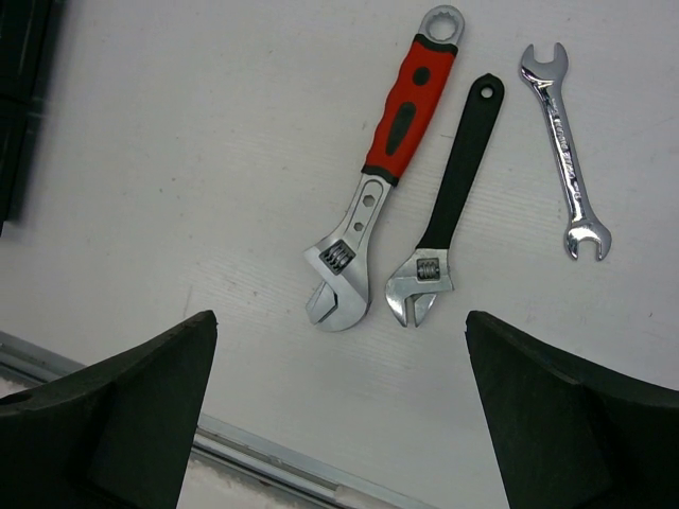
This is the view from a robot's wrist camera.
In the camera's image, would moving the small silver open-ended wrench at x=566, y=148 straight to the left head it toward the red-handled adjustable wrench at x=395, y=133?
Answer:
Yes.
Sweeping your eyes across this photo in one direction, from which side, left or right, should you start so that the red-handled adjustable wrench at x=395, y=133 is seen before the small silver open-ended wrench at x=566, y=148?
Answer:
Left.
Which direction, left or right, would a camera pan that heads toward the black-handled adjustable wrench at x=454, y=196?
Answer:
Right.
